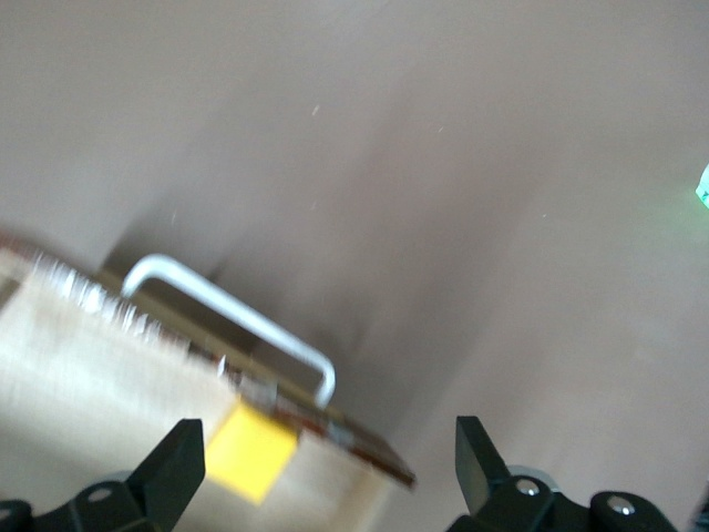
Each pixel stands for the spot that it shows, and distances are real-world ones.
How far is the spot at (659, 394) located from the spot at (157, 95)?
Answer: ~28.5 inches
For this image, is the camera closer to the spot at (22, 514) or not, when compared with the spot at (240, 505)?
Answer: Yes
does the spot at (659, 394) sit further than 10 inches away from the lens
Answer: Yes
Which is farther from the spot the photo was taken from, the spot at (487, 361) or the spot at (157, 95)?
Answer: The spot at (487, 361)
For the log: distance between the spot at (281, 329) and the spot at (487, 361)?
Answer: ~9.9 inches
